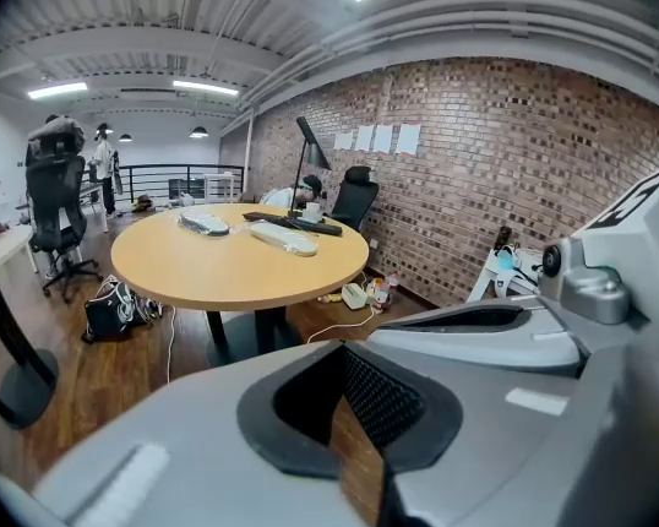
<question>Pixel (452,125) vs pixel (241,142), which is nearer the lens?
A: pixel (241,142) B: pixel (452,125)</question>
<answer>B</answer>
<question>what depth is pixel (372,277) at
A: 2.12 m B: 9.01 m C: 4.37 m D: 1.03 m</question>
<answer>A</answer>
<question>depth from camera for pixel (434,91)
A: 2.50 m B: 0.52 m C: 0.24 m D: 1.14 m</question>
<answer>D</answer>
